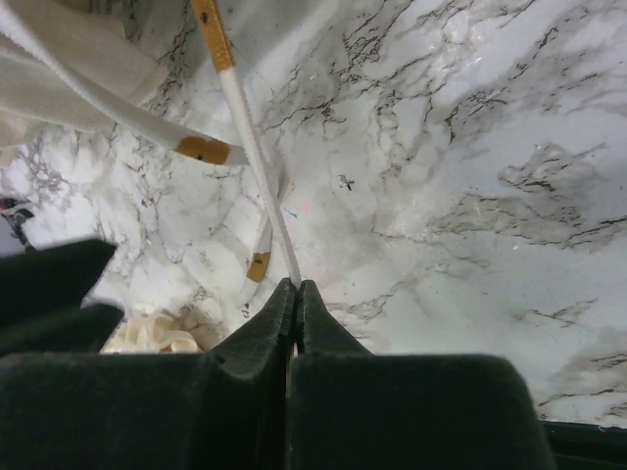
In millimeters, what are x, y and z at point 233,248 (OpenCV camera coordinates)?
(-64, 8, 296)

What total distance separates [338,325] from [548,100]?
0.113m

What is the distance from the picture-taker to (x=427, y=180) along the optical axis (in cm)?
17.7

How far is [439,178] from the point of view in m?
0.174

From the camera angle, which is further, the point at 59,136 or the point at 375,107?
the point at 59,136

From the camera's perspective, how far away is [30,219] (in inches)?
23.87

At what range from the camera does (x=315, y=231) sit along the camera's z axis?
23.5cm

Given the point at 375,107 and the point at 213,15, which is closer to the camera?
the point at 213,15

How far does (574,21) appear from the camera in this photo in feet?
0.405

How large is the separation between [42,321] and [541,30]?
0.202 meters

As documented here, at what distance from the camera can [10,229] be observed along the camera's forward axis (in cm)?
70.9

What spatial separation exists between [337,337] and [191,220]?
255mm

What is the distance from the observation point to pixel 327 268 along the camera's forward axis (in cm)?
24.2

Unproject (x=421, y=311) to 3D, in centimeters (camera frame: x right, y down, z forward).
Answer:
(5.8, 4.1, 21.2)

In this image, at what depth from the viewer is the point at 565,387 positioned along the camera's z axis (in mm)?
179

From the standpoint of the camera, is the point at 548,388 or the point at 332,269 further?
the point at 332,269

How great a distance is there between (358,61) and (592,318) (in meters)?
0.150

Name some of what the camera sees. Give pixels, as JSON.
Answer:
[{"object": "thin white tie strap", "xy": [253, 147]}]
